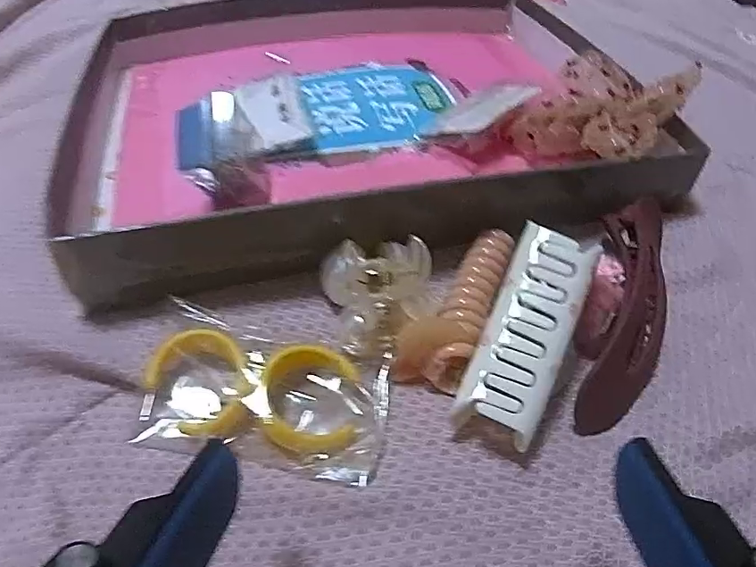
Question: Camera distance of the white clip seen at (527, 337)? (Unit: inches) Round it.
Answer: 7 inches from the camera.

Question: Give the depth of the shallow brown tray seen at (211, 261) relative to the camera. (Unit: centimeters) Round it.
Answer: I'd say 19 centimeters.

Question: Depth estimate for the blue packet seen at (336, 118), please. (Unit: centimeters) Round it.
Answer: It's about 28 centimeters away.

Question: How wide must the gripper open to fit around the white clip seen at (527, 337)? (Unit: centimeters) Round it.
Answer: About 3 centimeters.

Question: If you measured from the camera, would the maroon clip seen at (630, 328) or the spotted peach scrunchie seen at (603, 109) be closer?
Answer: The maroon clip sits closer.

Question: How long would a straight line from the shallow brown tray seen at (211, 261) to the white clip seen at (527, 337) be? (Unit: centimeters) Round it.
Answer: Estimated: 11 centimeters.

